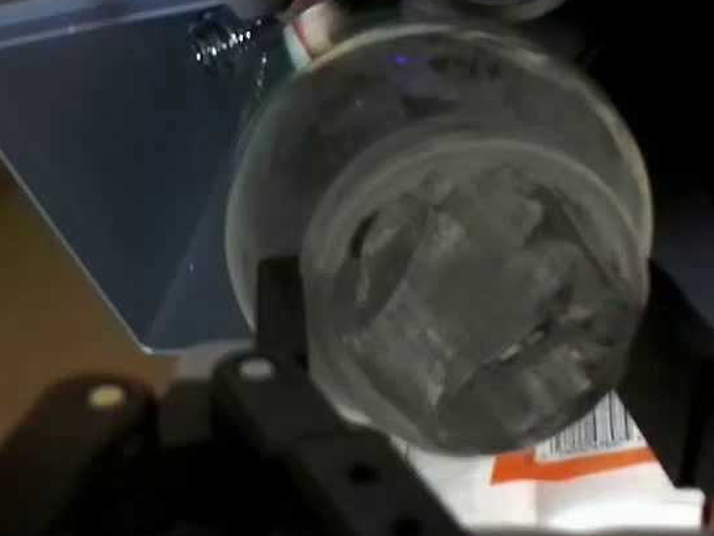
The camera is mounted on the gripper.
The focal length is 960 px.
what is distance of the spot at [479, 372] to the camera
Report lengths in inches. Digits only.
6
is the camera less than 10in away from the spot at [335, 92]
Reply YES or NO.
YES.
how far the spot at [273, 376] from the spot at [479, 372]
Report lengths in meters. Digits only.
0.05
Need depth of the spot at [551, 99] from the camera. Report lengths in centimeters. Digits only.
17
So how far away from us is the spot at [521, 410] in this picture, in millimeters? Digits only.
160
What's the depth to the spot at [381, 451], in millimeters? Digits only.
101
